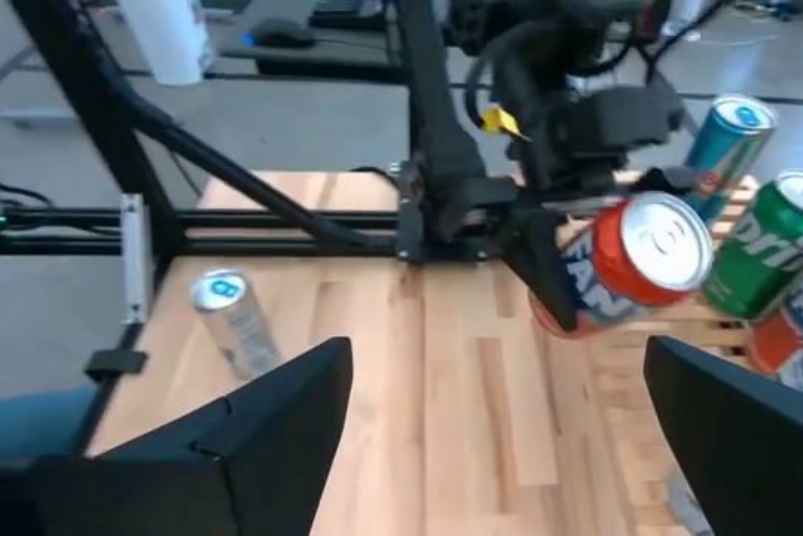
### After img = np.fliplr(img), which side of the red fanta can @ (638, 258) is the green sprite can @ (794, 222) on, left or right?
left

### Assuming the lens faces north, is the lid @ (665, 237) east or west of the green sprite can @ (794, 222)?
west

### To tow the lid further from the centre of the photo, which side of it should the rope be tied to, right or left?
right

